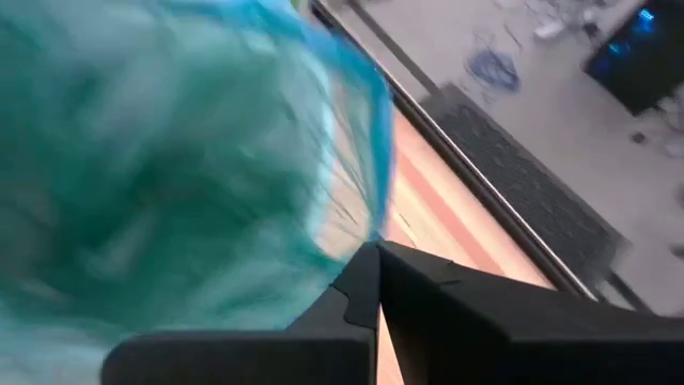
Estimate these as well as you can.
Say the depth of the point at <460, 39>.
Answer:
208.4 centimeters
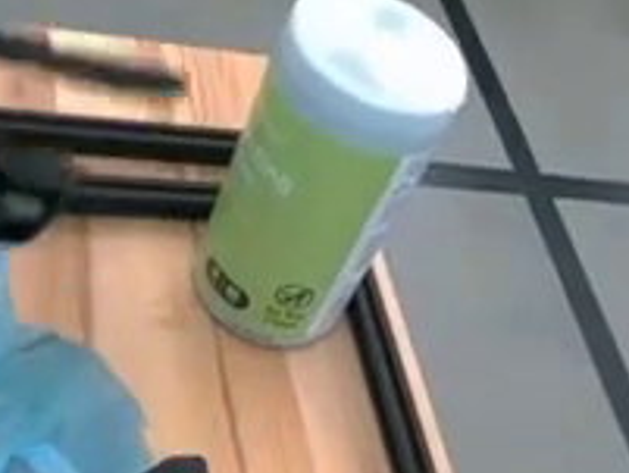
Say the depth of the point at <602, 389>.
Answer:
183.8 centimeters
